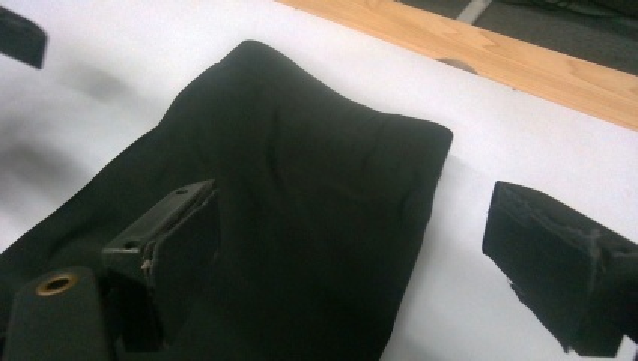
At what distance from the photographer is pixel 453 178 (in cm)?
19.7

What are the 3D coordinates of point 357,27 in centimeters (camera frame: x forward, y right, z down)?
(32.8, 3.9, -15.3)

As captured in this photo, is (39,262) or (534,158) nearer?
(39,262)

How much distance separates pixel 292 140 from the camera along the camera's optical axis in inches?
7.58

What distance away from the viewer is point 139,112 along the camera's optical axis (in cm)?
23.1

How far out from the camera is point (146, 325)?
6.1cm

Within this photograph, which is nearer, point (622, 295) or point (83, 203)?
point (622, 295)

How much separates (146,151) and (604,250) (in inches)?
8.51

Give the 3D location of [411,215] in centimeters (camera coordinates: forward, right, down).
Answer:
(16.6, 4.7, 1.8)

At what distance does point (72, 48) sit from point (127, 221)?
0.638 ft

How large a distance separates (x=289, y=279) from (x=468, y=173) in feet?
0.410

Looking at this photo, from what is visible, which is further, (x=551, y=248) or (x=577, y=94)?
(x=577, y=94)

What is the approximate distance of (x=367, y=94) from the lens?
0.240m

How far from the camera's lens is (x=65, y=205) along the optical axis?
0.182 m

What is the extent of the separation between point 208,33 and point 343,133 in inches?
6.95

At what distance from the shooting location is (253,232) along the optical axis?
170 mm

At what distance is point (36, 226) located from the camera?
0.175 meters

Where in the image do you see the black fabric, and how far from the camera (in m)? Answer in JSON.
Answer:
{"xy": [301, 197], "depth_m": 0.177}
